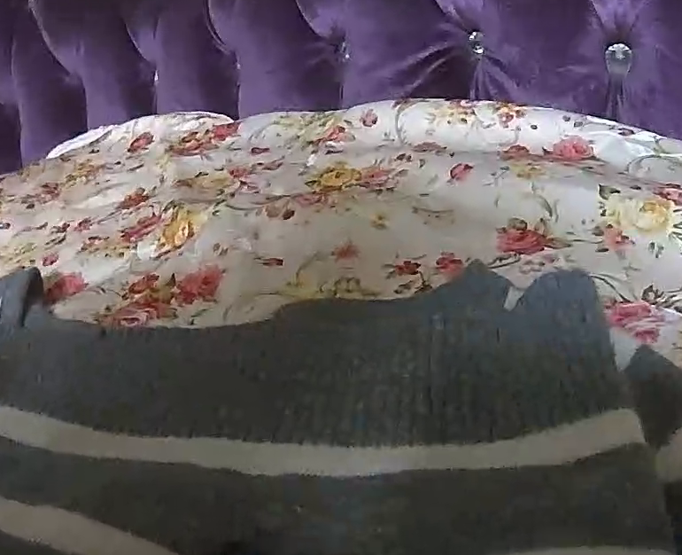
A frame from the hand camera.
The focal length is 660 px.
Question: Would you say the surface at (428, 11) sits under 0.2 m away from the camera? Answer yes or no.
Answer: no

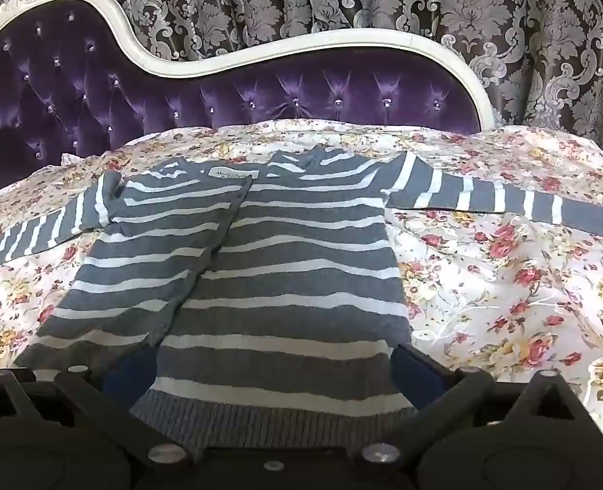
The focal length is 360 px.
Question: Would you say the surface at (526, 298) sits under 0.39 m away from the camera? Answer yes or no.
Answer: yes

